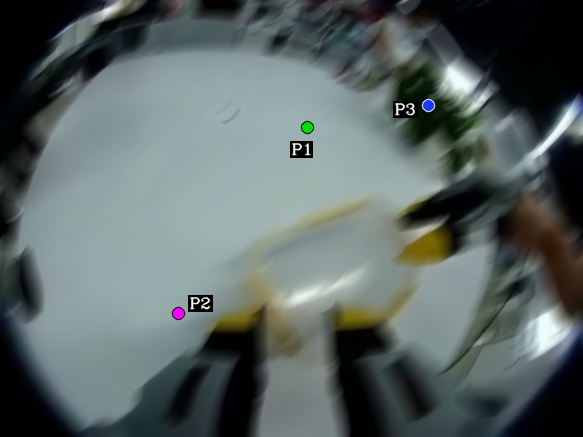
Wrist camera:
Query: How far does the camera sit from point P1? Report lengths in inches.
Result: ~13.8 inches.
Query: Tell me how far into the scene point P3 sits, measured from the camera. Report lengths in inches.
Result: ~14.8 inches.
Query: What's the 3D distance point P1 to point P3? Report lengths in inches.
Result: ~14.9 inches.
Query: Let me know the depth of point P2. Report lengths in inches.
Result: ~5.6 inches.
